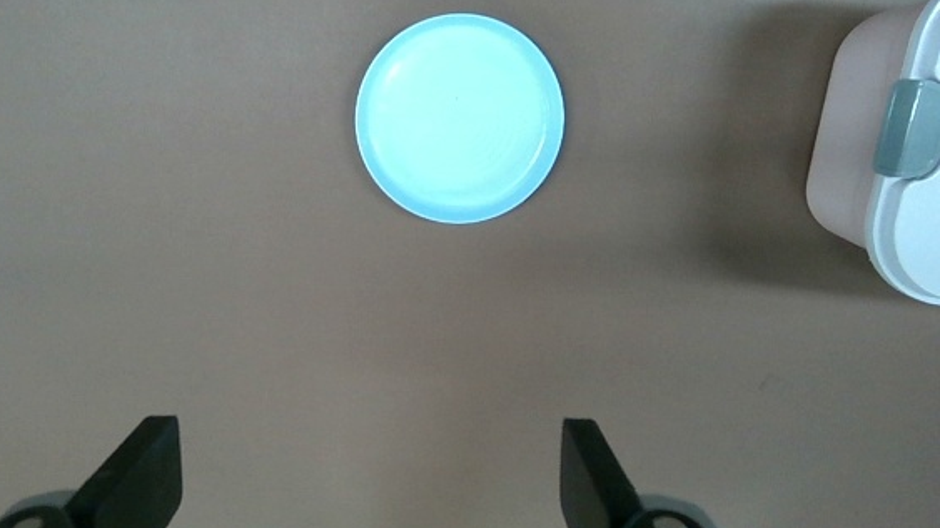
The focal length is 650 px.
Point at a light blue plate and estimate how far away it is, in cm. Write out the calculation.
Location: (459, 124)
Edge pixels: (386, 192), (533, 44)
Apparent size = sqrt((533 - 386)^2 + (192 - 44)^2) = 209 px
Real size: about 18.5 cm
Distance = focal length * real size / apparent size = 650 * 18.5 / 209 = 57.5 cm
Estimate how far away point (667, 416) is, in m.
0.64
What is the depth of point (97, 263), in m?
0.64
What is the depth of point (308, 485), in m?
0.68
